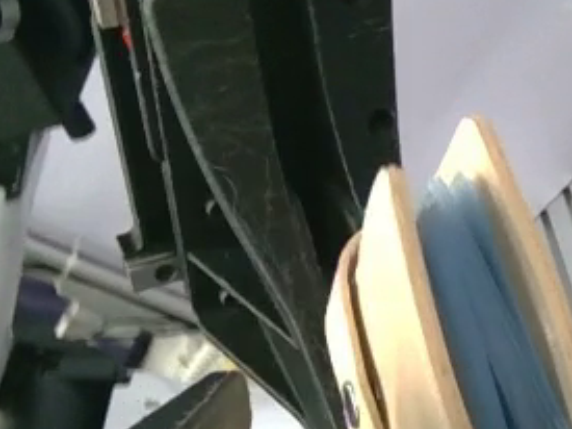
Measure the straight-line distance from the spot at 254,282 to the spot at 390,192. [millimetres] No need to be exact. 97
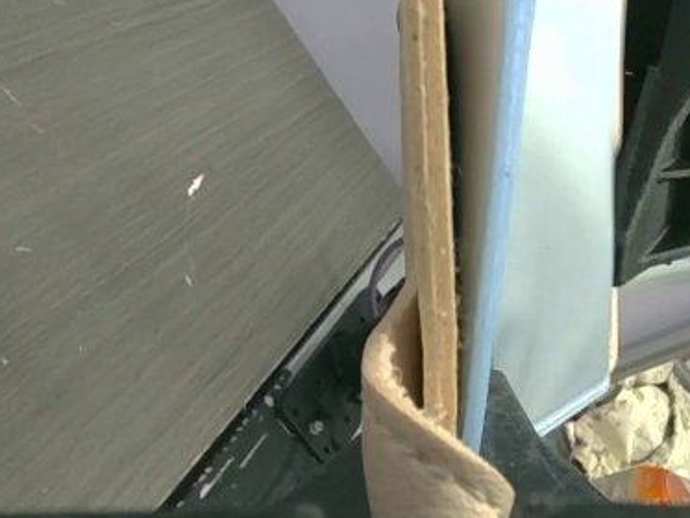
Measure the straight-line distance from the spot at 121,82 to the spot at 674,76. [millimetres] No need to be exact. 533
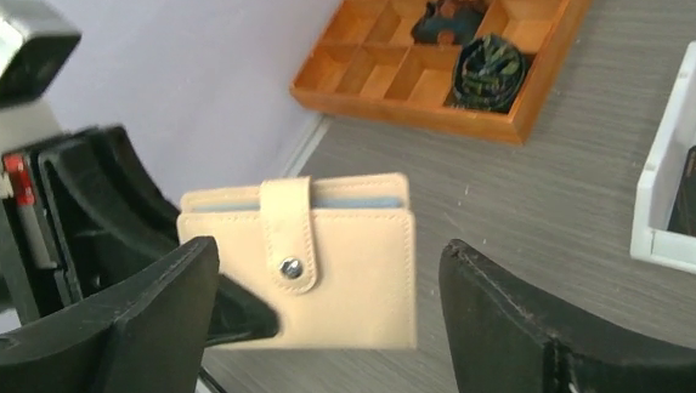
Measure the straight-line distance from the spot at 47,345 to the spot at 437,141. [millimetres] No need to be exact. 579
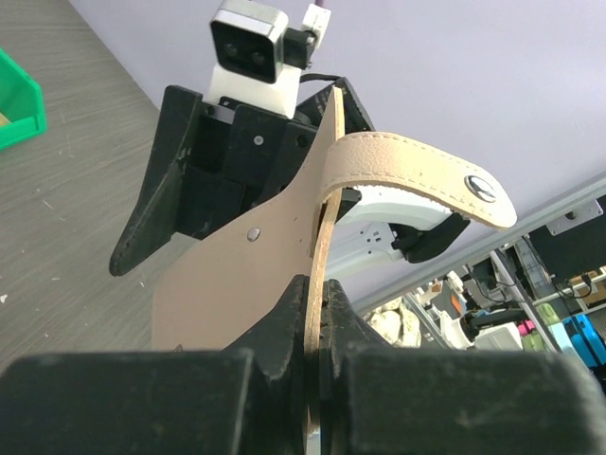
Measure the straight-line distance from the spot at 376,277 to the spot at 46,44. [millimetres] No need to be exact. 808
